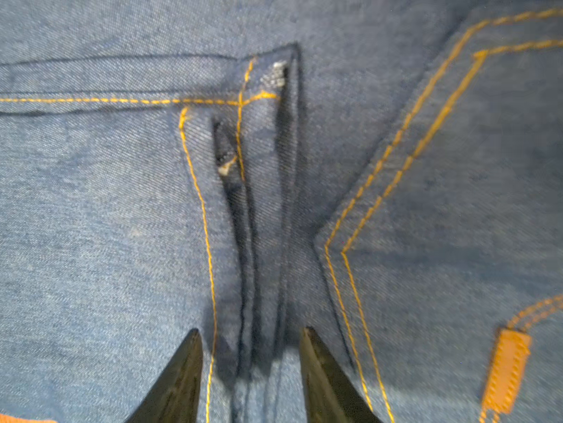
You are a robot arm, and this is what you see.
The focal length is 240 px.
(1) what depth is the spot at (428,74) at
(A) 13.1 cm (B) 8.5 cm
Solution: (B)
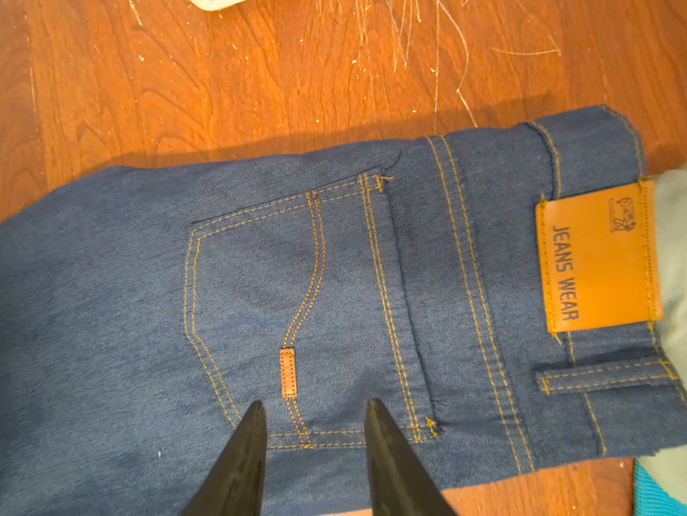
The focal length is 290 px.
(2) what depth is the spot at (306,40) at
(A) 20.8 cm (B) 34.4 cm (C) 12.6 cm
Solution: (A)
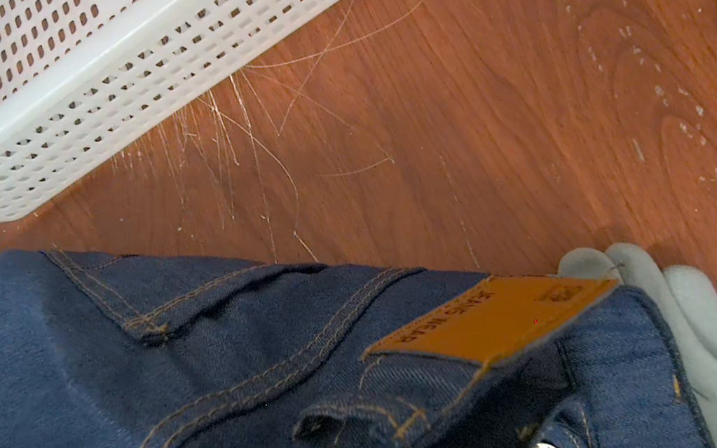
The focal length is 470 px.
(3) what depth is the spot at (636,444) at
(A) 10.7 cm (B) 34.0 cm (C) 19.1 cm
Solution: (C)
